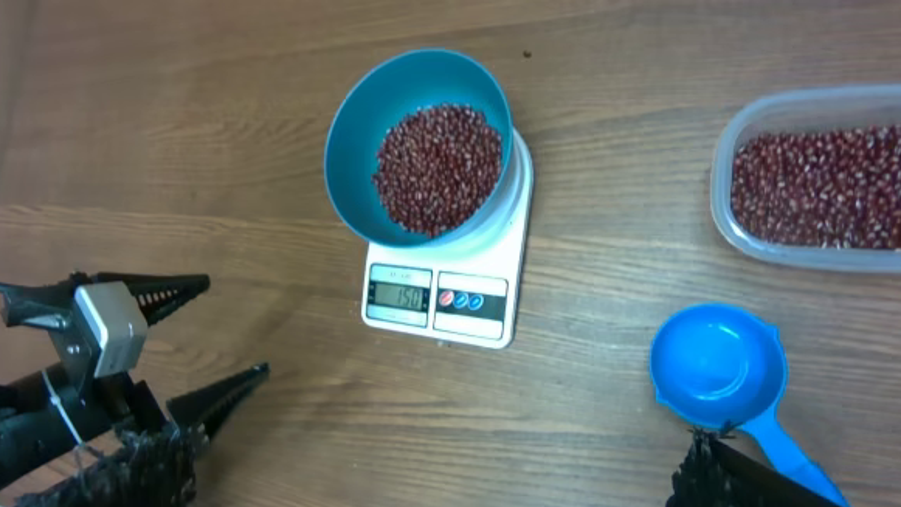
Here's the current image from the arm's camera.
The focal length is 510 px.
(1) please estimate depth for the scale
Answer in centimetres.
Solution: 47.0
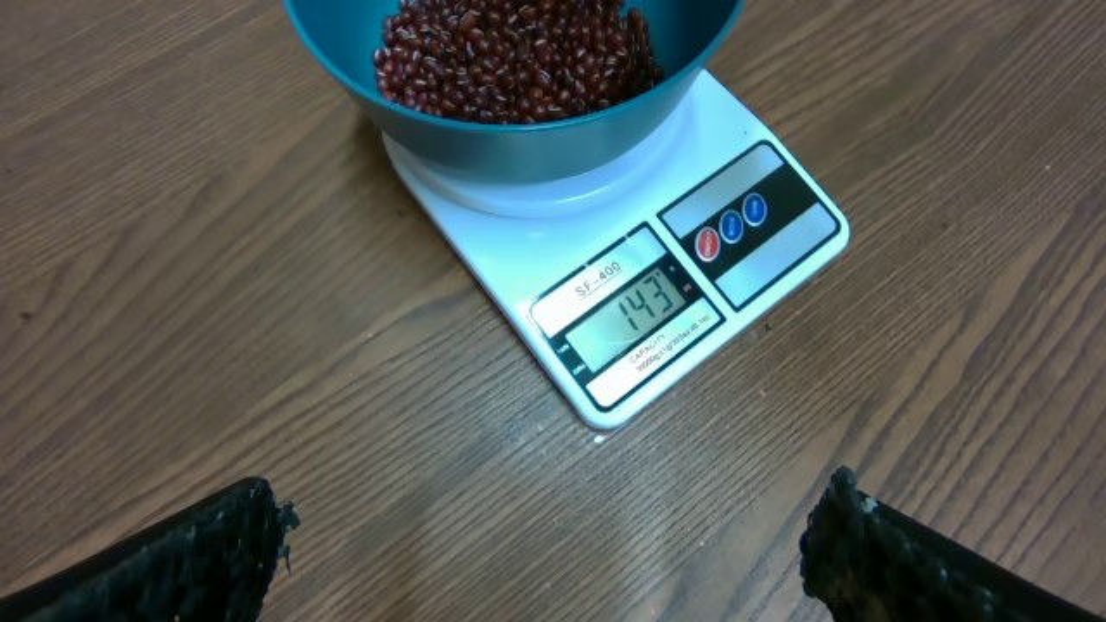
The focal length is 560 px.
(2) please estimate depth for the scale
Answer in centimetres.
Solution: 24.4
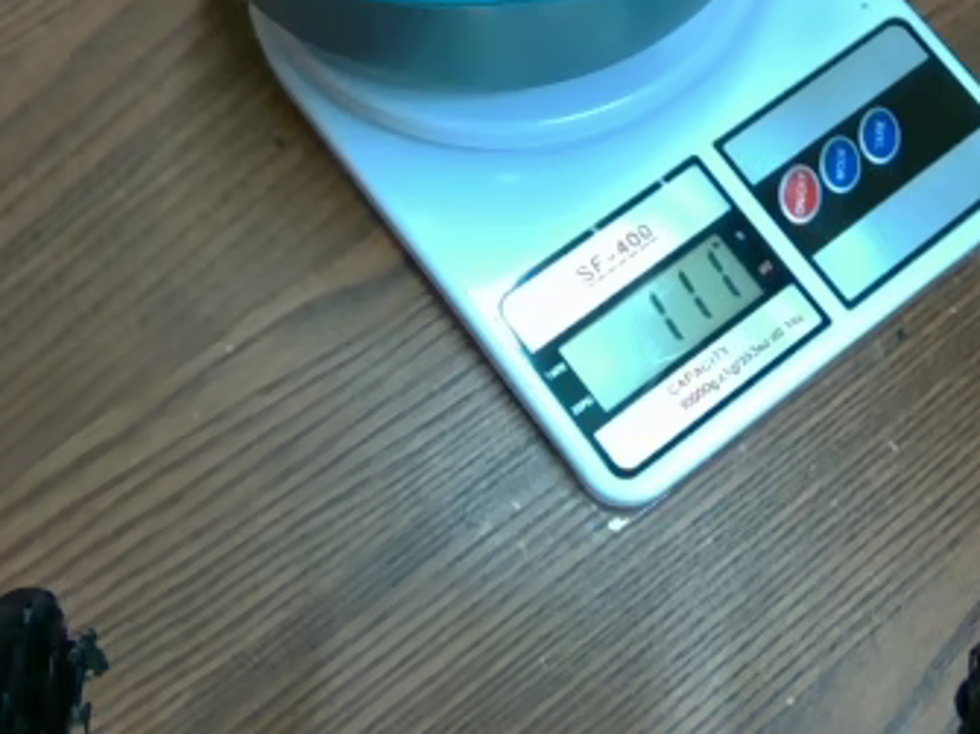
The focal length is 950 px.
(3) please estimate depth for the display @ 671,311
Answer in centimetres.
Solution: 23.8
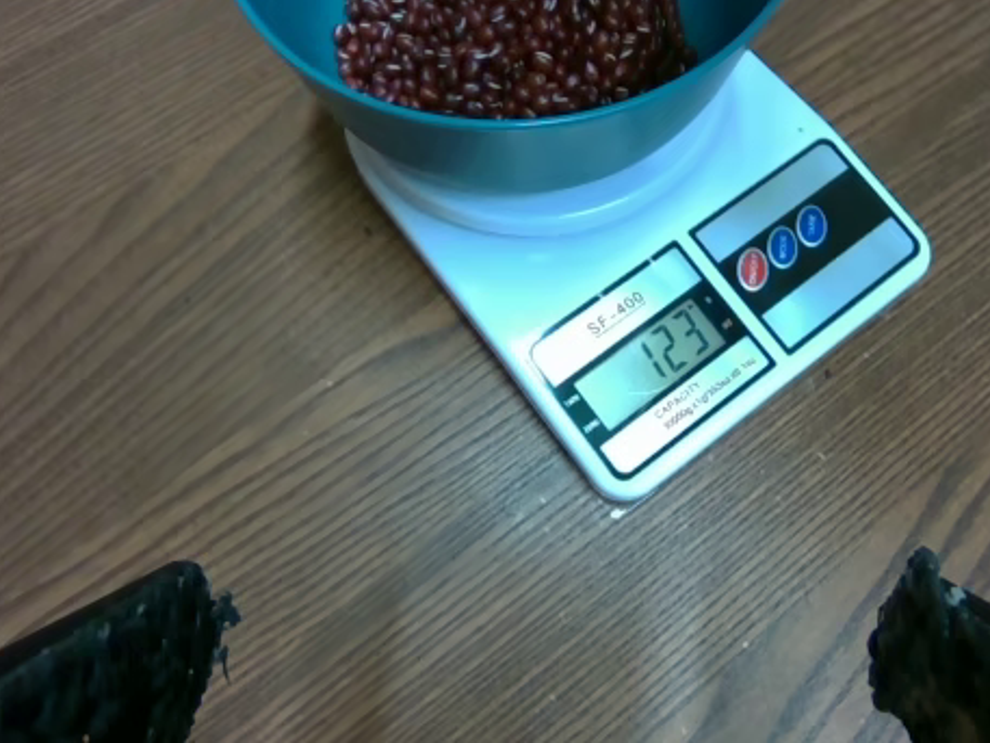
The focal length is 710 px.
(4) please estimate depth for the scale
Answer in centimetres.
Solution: 24.7
